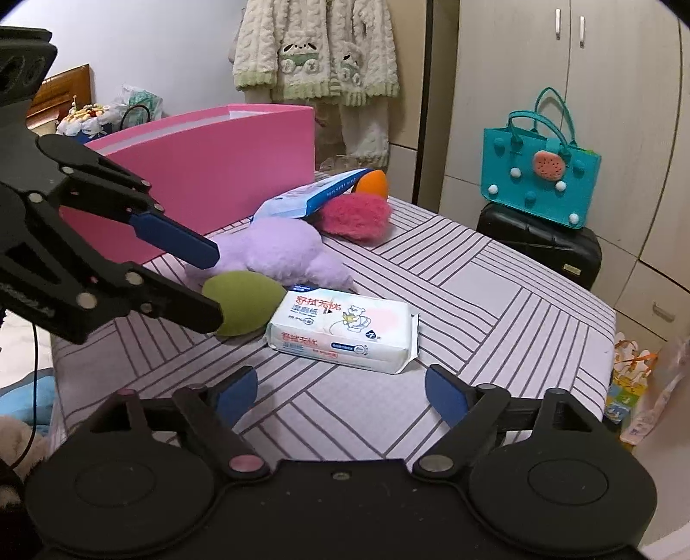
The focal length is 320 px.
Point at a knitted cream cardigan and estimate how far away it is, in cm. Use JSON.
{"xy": [307, 49], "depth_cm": 75.2}
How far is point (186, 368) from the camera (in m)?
0.17
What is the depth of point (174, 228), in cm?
16.5
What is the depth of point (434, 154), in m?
1.08
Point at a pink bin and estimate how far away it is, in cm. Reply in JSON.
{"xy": [211, 166], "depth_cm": 26.6}
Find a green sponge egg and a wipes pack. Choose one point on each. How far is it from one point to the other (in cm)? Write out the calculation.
Green sponge egg: pixel (248, 298), depth ≈ 18.1 cm
Wipes pack: pixel (339, 327), depth ≈ 17.5 cm
Difference in the image plane ≈ 5.5 cm
Depth difference = 18.1 − 17.5 = 0.6 cm
Total distance = √(difference in the image plane² + depth difference²) = √(5.5² + 0.6²) = 5.5 cm
